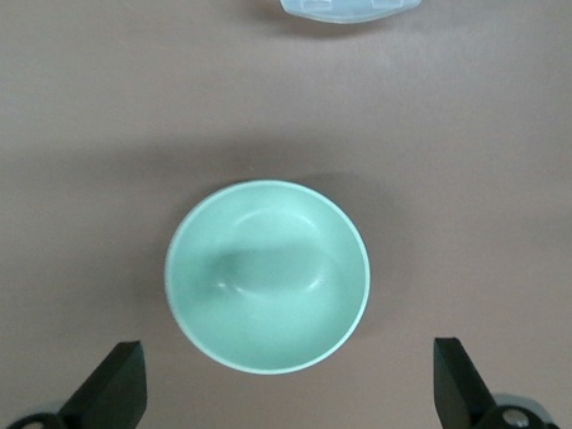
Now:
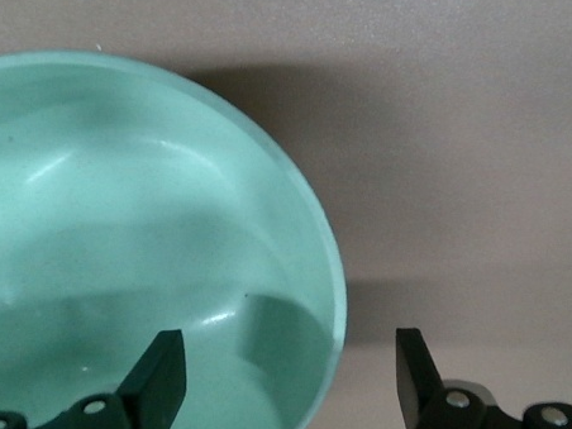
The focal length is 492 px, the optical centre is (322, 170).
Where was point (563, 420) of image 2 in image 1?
on the gripper
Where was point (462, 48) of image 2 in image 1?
[414, 159]
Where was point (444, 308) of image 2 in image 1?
[418, 280]
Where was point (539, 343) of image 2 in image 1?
[467, 297]
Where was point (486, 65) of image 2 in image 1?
[426, 165]
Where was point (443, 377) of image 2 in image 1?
[421, 318]
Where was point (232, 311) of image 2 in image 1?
[316, 285]
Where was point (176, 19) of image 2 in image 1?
[290, 153]
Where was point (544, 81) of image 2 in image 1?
[453, 171]
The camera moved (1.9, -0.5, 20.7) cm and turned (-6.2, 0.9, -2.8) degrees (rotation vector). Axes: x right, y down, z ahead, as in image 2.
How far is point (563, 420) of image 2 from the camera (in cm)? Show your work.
In image 1: it moves with the camera, so can't triangulate
Estimated depth ≈ 9.9 cm
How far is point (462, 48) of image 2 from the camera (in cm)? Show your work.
In image 1: (414, 159)
Lens distortion: small
Without the rotation = (414, 159) rotated by (6.2, -0.9, 2.8) degrees = (408, 110)
Parallax in y = 110 − 48 = 62 px
Pixels from centre = 110 − 170 = -60 px
Depth = (focal length × move down − pixels from centre × move ahead) ÷ parallax = (492 × (-0.5) − (-60) × 20.7) ÷ 62 = (-246 − (-1242)) ÷ 62 = 996 ÷ 62 = 16.1 cm
